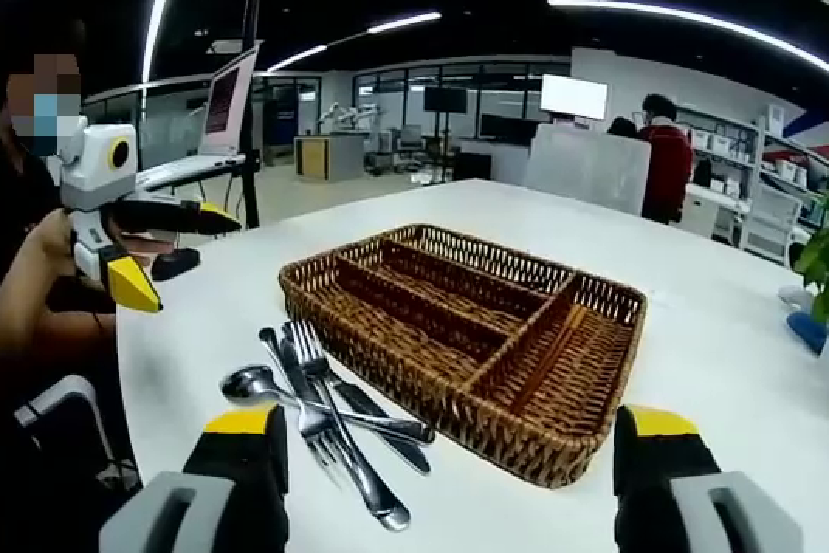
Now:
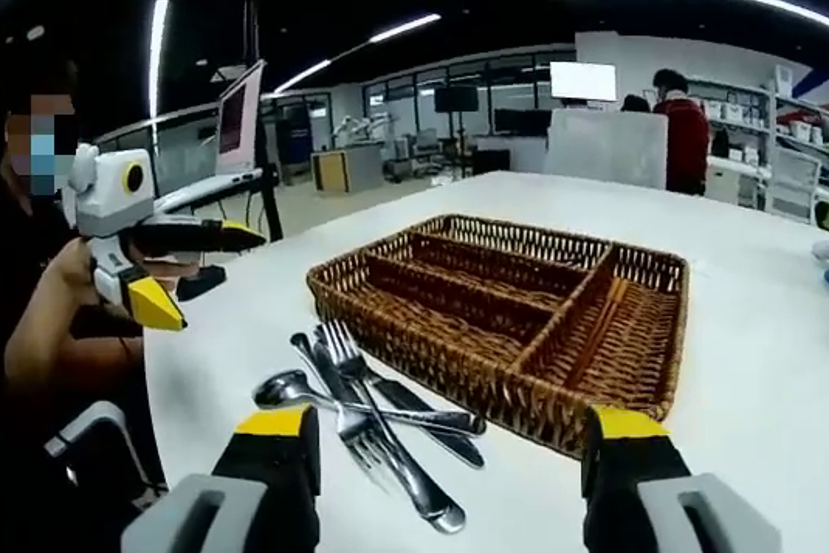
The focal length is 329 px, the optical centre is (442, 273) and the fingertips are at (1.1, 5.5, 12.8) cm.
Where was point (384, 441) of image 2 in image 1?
[341, 441]
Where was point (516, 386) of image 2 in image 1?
[464, 404]
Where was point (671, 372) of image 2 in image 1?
[611, 406]
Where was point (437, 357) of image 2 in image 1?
[395, 366]
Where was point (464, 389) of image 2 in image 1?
[417, 399]
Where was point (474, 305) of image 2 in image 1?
[435, 320]
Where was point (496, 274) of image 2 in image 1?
[460, 289]
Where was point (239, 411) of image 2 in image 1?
[207, 400]
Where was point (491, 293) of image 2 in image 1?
[452, 311]
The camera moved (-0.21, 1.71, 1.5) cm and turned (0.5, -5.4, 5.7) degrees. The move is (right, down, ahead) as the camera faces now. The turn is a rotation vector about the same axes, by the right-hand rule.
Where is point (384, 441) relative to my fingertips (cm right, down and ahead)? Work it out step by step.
Match in image 1: (341, 441)
Lens distortion: too large to triangulate
Estimated depth ~ 19.9 cm
Right of the camera ~ -3.9 cm
Down from the camera ~ 11.4 cm
From the fingertips = (right, down, depth) - fingertips = (-3.9, 11.4, 19.9) - (1.1, 5.5, 12.8) = (-5.0, 5.9, 7.1) cm
Would closing now pinch that exact spot? no
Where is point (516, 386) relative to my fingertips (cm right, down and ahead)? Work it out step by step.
Match in image 1: (464, 404)
Lens distortion: small
With the camera's turn undone = (464, 404) rotated by (-0.5, 5.4, -5.7) degrees = (509, 405)
Shift in y = 405 - 386 = 19 px
Pixels from centre = 405 - 273 = 132 px
Depth = (focal length * move down - pixels from centre * move ahead) / shift = (329 * 1.71 - 132 * 1.5) / 19 = (562.59 - 198) / 19 = 364.59 / 19 = 19.2 cm
Right of the camera ~ 4.6 cm
Down from the camera ~ 7.0 cm
From the fingertips = (right, down, depth) - fingertips = (4.6, 7.0, 19.2) - (1.1, 5.5, 12.8) = (3.5, 1.5, 6.4) cm
Would closing now pinch that exact spot? no
